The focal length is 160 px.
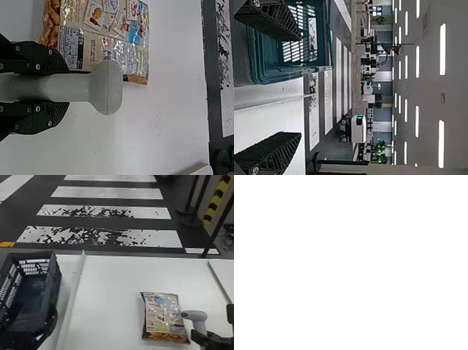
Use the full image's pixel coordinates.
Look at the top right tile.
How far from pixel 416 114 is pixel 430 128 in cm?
154.7

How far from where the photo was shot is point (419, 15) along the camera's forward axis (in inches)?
231.37

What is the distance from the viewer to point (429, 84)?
479.7 cm

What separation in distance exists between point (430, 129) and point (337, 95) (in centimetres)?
303.5

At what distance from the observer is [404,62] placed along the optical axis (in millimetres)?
8821

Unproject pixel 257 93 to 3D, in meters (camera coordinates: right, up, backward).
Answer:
(-0.228, -0.013, -0.401)

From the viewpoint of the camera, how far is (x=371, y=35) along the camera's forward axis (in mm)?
9110

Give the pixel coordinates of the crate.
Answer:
(290,73)

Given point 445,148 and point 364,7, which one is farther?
point 364,7

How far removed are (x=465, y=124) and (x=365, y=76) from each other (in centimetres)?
738.1

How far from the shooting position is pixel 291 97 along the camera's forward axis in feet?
1.733

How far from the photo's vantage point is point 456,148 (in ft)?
10.253

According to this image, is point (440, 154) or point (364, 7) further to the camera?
point (364, 7)

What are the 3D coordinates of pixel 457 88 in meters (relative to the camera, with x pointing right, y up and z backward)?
(2.197, -0.023, -3.101)

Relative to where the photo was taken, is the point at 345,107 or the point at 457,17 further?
the point at 345,107

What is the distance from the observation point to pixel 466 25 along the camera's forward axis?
283.0 centimetres

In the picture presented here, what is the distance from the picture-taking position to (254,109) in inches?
15.48

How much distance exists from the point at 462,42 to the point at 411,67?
4355 mm
